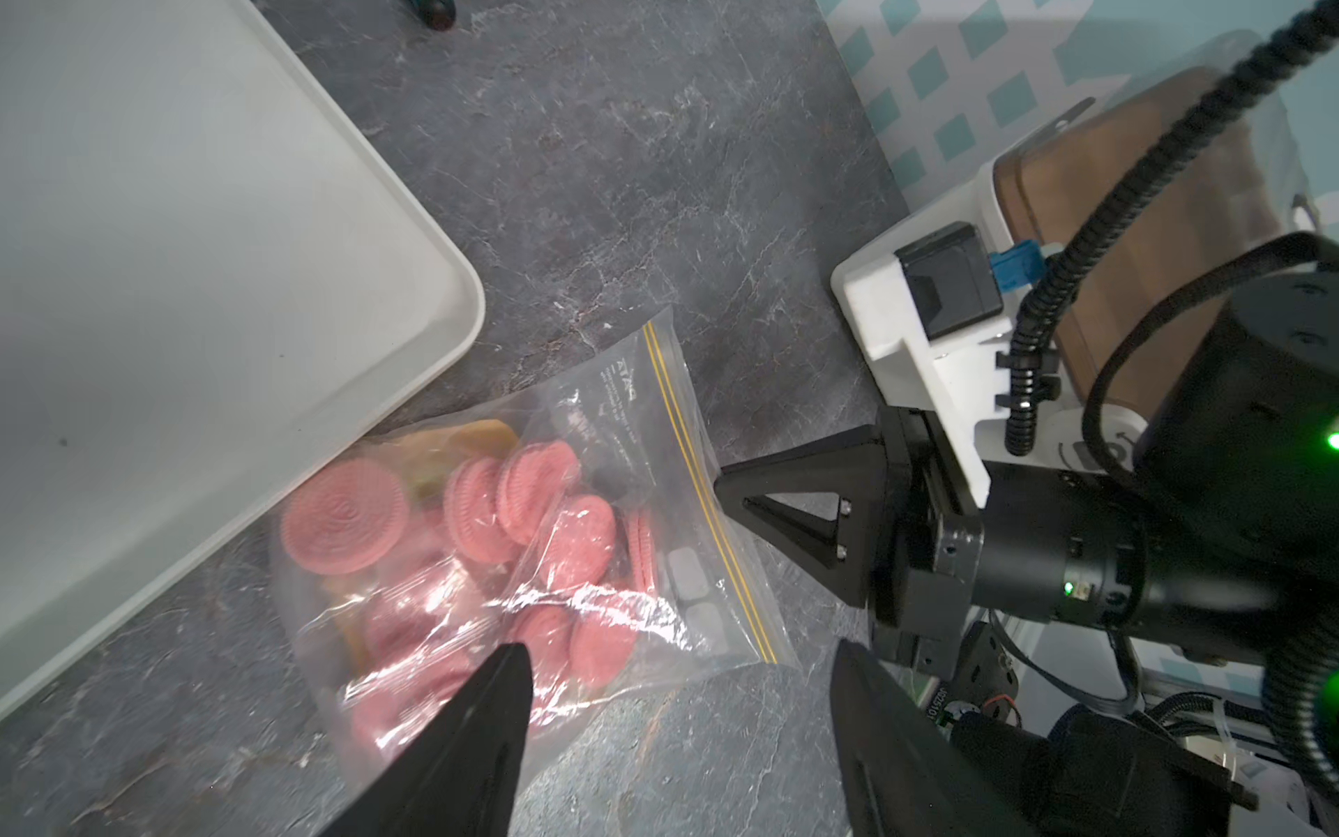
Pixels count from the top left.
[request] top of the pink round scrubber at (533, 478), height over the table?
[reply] 31 millimeters
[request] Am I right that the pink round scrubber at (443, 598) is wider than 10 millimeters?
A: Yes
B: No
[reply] A
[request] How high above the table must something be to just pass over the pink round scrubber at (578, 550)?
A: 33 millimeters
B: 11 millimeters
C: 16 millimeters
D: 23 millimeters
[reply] A
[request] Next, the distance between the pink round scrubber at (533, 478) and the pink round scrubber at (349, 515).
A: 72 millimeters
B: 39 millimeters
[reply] A
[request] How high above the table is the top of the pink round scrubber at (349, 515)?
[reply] 18 millimeters
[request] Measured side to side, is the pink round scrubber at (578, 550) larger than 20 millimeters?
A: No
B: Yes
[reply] B
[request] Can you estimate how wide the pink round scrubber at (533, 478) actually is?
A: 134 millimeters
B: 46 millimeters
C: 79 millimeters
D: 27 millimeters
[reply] D
